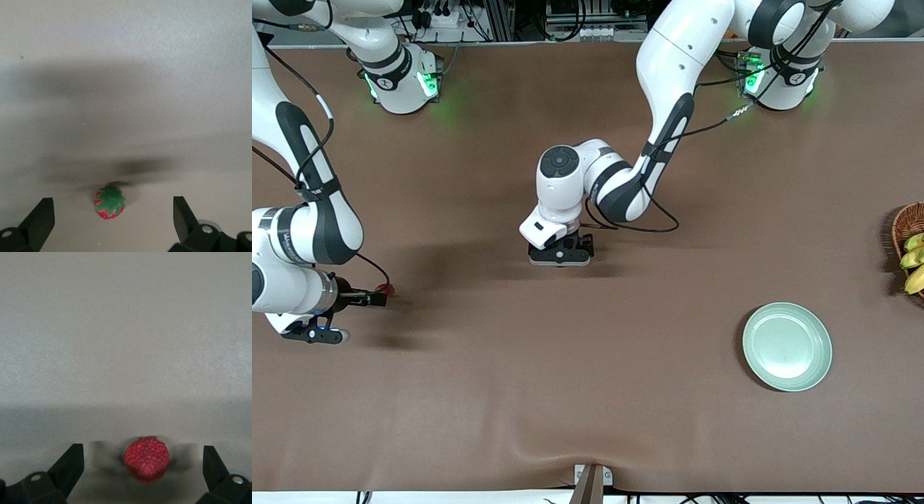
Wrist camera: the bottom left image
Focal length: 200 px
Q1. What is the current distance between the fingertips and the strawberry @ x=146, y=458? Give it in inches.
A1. 1.2

